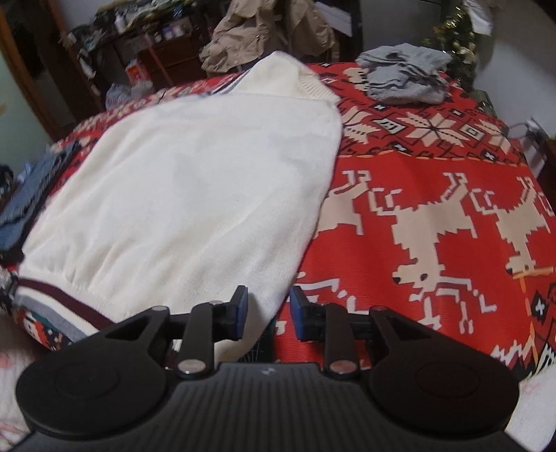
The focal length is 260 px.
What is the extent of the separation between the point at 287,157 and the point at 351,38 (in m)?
1.496

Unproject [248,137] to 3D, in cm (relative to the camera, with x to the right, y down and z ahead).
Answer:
(-2.2, -10.7, 28.3)

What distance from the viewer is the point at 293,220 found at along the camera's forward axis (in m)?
0.205

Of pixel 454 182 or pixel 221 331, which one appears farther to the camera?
pixel 454 182

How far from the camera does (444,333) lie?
134mm

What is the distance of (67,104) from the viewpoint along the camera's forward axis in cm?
205.7

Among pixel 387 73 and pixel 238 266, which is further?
pixel 387 73

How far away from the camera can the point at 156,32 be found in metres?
1.371

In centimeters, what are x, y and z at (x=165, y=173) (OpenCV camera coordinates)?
(-11.6, -6.5, 27.3)

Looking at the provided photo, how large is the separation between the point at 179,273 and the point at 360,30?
1.599 m

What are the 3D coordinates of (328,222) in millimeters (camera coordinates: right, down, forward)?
(50, -7, 209)

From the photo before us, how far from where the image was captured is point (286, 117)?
297 mm

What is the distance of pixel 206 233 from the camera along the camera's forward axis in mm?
214

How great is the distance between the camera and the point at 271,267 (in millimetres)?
185

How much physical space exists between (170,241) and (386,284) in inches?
7.06

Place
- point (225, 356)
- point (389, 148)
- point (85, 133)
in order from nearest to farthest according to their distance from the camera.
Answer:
point (225, 356)
point (389, 148)
point (85, 133)

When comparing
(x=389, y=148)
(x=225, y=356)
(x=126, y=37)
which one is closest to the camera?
(x=225, y=356)

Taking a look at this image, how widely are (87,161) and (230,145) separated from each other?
239mm

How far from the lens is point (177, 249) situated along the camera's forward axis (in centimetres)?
21.0

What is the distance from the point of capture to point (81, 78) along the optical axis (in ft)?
4.793

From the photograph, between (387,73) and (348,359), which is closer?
(348,359)

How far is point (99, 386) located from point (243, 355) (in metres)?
0.114

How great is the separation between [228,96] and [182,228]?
23.2cm
